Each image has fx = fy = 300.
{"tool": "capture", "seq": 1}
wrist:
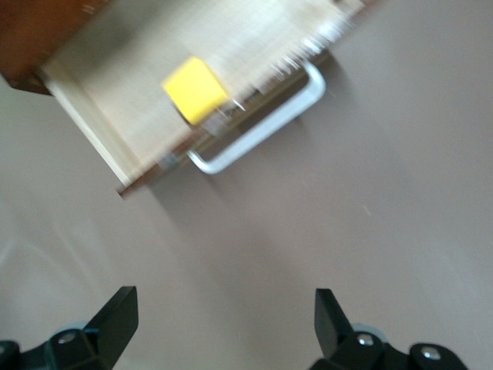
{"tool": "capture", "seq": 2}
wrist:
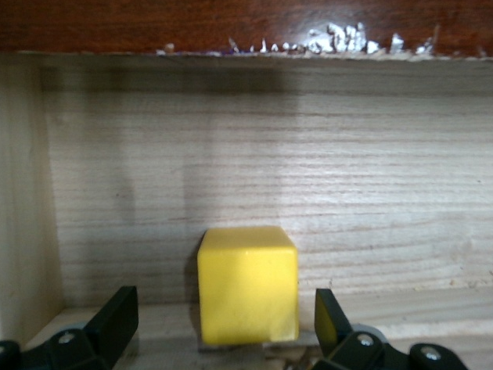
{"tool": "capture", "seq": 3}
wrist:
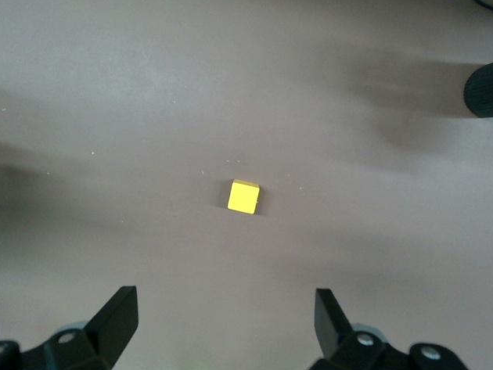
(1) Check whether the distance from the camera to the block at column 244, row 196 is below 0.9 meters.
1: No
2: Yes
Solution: 2
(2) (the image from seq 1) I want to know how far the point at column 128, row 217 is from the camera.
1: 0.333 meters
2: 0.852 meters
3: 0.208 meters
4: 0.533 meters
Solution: 4
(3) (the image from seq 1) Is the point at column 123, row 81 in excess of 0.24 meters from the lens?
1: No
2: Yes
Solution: 2
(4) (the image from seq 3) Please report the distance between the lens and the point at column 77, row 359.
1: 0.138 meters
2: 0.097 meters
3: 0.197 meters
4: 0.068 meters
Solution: 2
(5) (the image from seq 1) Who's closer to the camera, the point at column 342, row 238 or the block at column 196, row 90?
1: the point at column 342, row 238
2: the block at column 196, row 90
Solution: 2
